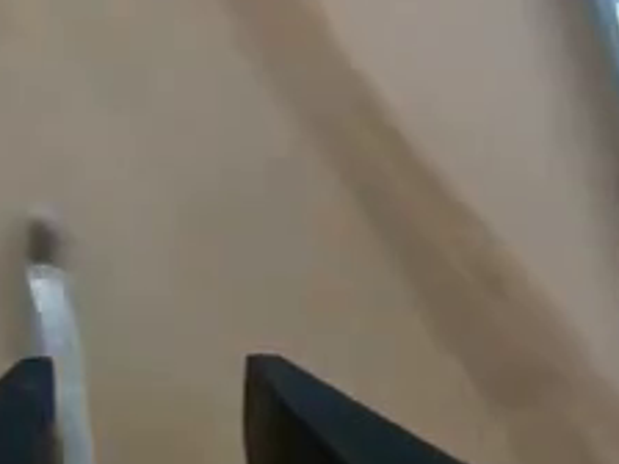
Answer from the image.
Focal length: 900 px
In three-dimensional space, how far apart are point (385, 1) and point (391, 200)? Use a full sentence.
As the crow flies, point (385, 1) to point (391, 200) is 32 mm.
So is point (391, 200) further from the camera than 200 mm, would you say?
no
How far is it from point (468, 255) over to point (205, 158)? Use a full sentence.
The estimated distance from point (205, 158) to point (468, 255) is 42 mm.
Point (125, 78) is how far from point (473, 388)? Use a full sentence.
The Euclidean distance from point (473, 388) to point (125, 78) measures 70 mm.
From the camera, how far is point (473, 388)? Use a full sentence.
The camera is separated from point (473, 388) by 142 mm.
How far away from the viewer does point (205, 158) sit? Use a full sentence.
Along the camera's viewing axis, point (205, 158) is 139 mm out.
